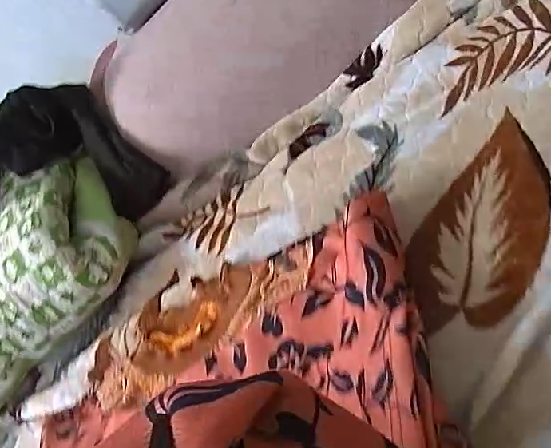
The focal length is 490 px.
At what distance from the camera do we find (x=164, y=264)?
60.7cm

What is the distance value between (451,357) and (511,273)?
0.215 ft

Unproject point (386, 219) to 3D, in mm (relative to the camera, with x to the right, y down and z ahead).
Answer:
(78, -5, 339)

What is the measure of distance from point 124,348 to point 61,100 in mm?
365

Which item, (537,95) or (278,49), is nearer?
(537,95)

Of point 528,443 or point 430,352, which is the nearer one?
point 528,443

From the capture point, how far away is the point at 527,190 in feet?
1.012

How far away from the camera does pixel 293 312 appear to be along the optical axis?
1.260ft

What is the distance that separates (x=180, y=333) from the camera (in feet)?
1.562

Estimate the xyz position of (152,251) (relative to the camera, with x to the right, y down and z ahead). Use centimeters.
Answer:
(-16.5, 3.7, 64.3)

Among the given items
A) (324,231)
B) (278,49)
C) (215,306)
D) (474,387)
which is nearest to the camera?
(474,387)

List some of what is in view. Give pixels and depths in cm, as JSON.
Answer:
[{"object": "orange garment", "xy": [341, 310], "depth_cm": 34.7}]

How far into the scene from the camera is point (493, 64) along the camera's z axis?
386 mm

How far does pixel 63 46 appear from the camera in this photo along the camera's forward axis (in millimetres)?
802

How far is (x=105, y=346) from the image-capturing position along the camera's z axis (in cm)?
56.8

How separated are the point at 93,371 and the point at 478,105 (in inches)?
20.23

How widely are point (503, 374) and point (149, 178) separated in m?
0.483

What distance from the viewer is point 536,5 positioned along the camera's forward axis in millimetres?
374
